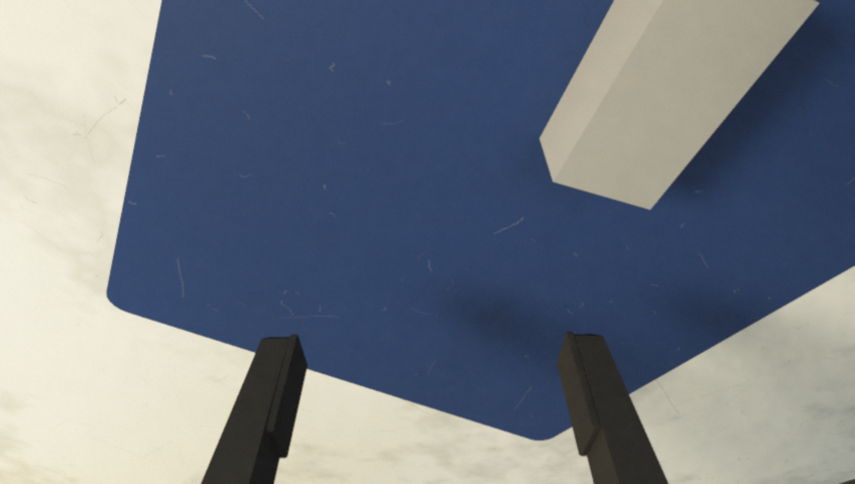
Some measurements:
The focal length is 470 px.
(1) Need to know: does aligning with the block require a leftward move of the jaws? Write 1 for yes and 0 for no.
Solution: 0
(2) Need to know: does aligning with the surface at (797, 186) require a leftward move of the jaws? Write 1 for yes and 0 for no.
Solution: 0
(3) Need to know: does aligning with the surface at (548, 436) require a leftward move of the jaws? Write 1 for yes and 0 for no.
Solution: 0
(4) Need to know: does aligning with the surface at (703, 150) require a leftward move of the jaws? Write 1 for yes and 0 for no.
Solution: 0
